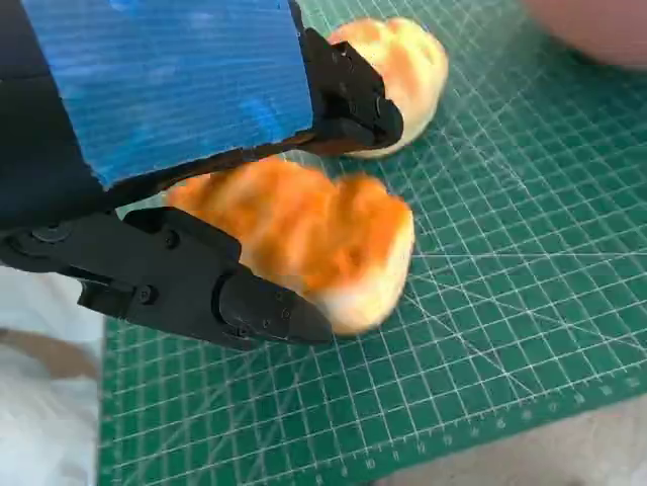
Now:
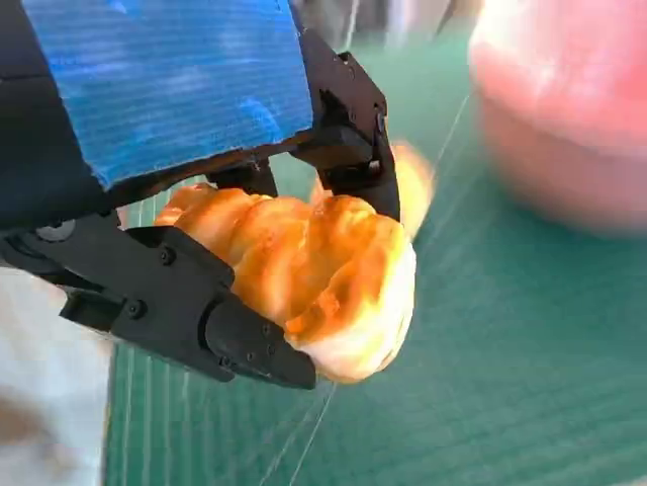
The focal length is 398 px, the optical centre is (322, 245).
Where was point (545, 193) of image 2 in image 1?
[606, 35]
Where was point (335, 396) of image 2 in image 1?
hidden
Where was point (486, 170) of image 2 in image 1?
[528, 33]
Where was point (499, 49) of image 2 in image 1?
out of view
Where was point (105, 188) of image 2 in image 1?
on the gripper
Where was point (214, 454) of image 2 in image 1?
[214, 358]
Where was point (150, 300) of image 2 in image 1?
on the gripper
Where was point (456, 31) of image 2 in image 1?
out of view
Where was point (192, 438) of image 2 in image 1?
[190, 344]
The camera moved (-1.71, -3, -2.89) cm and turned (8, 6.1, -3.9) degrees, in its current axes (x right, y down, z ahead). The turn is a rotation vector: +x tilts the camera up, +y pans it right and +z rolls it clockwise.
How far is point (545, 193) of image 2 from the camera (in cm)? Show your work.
In image 1: (606, 35)
Lens distortion: small
With the camera's turn undone = (606, 35) rotated by (-8, -6.1, 3.9) degrees = (543, 128)
Shift in y = 128 - 193 = -65 px
Pixels from centre = 128 - 245 = -117 px
Depth = (focal length * move down - pixels from centre * move ahead) / shift = (398 * (-3) - (-117) * (-2.89)) / (-65) = (-1194 - 338.13) / (-65) = -1532.13 / (-65) = 23.6 cm
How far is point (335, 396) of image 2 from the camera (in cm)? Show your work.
In image 1: hidden, so can't triangulate
Depth by eye ~ 19.7 cm
